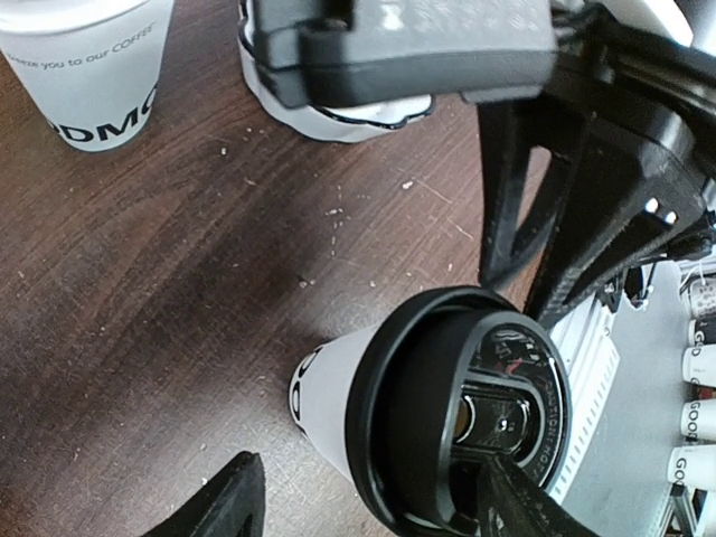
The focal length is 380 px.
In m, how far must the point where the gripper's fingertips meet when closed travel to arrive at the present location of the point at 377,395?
0.022

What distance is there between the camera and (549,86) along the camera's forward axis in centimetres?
8.8

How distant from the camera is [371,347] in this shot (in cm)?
10.0

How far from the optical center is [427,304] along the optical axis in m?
0.106

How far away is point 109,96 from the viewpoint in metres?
0.121

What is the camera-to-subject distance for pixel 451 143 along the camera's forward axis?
0.285 meters

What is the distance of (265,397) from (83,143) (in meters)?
0.168

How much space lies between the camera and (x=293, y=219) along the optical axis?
0.696ft

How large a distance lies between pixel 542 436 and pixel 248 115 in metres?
0.224

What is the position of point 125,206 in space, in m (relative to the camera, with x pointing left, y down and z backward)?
(0.128, -0.038, -0.168)

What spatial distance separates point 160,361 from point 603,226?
19.2 centimetres

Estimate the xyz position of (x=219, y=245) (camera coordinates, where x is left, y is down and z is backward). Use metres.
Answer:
(0.079, -0.018, -0.190)

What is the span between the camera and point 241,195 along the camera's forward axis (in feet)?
0.655

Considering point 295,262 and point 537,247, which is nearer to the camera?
point 537,247

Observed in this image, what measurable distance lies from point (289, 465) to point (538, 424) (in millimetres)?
139

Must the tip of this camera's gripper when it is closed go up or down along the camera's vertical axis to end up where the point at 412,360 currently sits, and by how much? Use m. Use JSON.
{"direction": "up", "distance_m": 0.031}

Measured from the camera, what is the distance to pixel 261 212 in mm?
204

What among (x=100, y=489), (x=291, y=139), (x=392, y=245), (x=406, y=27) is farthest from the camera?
(x=392, y=245)

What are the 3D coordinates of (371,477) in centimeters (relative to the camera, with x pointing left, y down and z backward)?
(-0.1, 5.2, -9.0)

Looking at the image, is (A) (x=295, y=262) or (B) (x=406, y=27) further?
(A) (x=295, y=262)

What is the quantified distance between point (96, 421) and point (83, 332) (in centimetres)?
4.5

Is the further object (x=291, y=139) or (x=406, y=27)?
(x=291, y=139)

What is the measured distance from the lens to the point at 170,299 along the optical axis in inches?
6.82

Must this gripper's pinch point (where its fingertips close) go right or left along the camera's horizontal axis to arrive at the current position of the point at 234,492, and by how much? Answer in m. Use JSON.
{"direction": "left", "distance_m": 0.033}

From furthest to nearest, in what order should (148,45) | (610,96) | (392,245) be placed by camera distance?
1. (392,245)
2. (148,45)
3. (610,96)

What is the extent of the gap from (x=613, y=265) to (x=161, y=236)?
0.668ft

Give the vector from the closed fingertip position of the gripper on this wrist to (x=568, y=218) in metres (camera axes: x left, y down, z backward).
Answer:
(-0.054, -0.070, 0.000)
